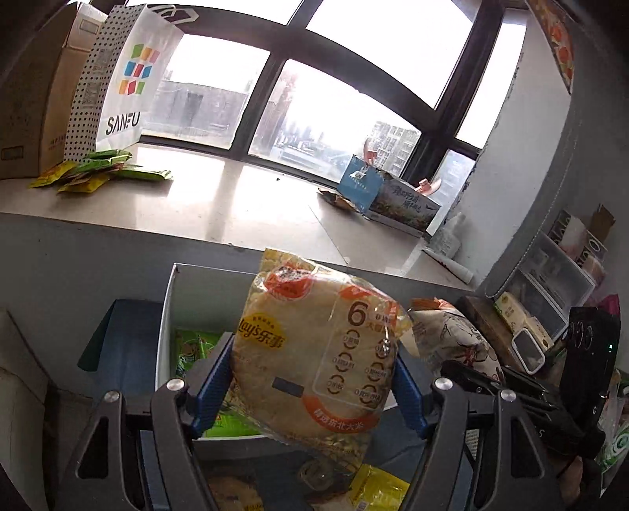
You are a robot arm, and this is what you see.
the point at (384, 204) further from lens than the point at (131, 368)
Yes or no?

Yes.

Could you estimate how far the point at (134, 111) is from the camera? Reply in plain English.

The point at (134, 111) sits about 0.427 metres away.

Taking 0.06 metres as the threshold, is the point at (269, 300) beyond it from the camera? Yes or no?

Yes.

